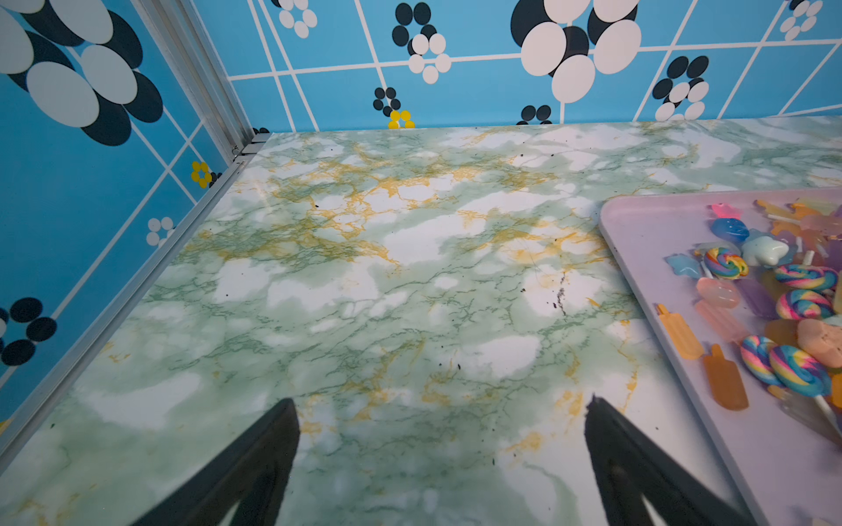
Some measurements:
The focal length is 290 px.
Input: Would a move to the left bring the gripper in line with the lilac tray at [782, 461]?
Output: No
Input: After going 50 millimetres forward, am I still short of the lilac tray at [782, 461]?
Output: No
